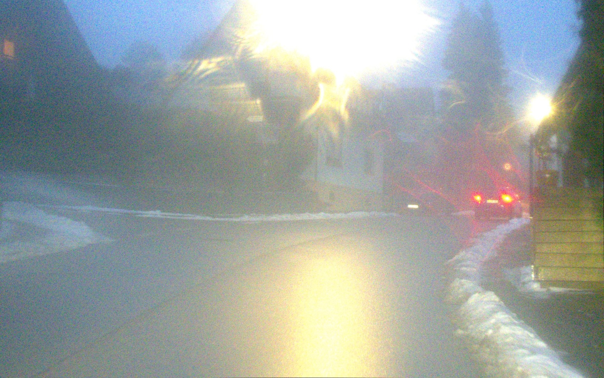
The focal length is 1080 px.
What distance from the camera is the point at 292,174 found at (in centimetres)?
4352

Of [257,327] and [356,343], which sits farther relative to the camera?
[257,327]

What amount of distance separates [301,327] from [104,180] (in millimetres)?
26708

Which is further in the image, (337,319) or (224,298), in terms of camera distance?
(224,298)

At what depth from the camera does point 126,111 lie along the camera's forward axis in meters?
37.7

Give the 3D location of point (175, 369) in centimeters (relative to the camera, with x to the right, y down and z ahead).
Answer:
(-98, 143, 848)

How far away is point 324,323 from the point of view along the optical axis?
11.5 meters

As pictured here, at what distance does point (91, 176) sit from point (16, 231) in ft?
51.7

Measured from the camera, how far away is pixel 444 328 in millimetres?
11321

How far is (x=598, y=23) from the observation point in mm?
12473

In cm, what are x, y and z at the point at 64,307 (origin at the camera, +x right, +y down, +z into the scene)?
(-266, 138, 1221)

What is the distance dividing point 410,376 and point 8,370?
314cm

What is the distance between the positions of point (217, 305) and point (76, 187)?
24.1m

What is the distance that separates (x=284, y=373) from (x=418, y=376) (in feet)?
3.47

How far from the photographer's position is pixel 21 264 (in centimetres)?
1704

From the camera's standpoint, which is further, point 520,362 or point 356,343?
point 356,343

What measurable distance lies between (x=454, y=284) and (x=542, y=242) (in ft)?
5.39

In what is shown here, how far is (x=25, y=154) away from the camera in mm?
37787

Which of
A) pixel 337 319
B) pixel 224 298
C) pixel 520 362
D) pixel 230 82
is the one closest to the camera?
pixel 520 362

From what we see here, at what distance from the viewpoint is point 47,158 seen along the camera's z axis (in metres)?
37.3

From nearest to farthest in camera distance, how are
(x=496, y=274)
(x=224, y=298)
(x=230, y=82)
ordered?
(x=224, y=298) → (x=496, y=274) → (x=230, y=82)

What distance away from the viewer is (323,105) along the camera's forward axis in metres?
50.8

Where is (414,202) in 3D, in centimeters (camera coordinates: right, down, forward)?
(563, 86, 5305)
